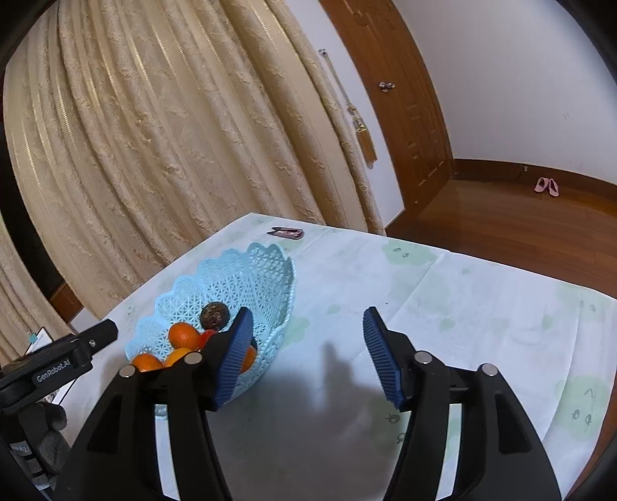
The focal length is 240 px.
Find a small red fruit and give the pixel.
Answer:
(205, 336)

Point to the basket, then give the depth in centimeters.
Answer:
(266, 270), 25.7 centimeters

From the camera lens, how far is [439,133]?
5.351ft

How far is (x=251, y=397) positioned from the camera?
0.534 feet

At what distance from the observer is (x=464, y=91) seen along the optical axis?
131.8 centimetres

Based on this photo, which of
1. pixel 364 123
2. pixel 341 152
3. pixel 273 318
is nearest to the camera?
pixel 273 318

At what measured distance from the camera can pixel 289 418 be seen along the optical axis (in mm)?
137

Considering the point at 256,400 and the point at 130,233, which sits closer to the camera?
the point at 256,400

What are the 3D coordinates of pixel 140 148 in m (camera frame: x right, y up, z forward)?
(-0.524, 0.331, 0.564)

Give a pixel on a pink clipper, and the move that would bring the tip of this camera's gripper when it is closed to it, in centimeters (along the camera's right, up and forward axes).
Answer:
(287, 232), offset (-3.2, 7.1, 26.8)

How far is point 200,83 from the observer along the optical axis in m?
0.565

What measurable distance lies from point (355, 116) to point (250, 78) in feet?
2.007

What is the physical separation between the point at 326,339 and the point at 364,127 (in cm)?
117.9

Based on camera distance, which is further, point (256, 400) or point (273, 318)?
point (273, 318)

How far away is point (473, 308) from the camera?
0.474 feet

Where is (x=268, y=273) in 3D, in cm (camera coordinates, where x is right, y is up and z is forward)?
(-4.1, -2.2, 25.4)

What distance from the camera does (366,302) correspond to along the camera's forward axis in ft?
0.662

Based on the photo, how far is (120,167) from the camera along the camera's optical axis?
1.591 feet

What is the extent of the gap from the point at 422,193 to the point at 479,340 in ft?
5.636

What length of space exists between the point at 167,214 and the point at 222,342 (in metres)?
0.760
